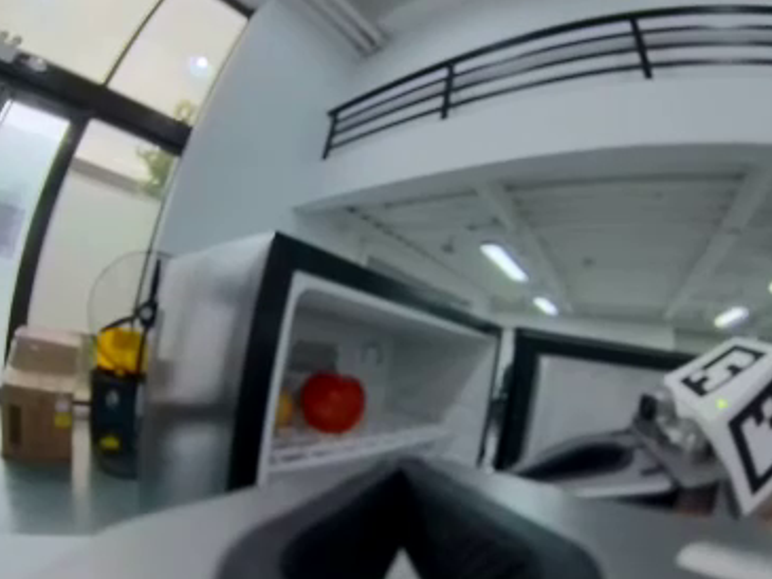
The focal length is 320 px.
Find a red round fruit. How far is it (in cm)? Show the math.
Location: (331, 398)
Edge pixels: (301, 397), (362, 409)
Span in the image = √((362 − 301)² + (409 − 397)²) = 62 px
Physical span ≈ 7.2 cm
Depth = focal length × physical span / span in the image = 320 × 7.2 / 62 = 37.2 cm
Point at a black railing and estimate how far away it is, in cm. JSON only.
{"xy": [447, 94], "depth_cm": 235.8}
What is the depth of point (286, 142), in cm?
297.3
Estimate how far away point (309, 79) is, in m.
3.086
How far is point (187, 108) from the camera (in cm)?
242.5
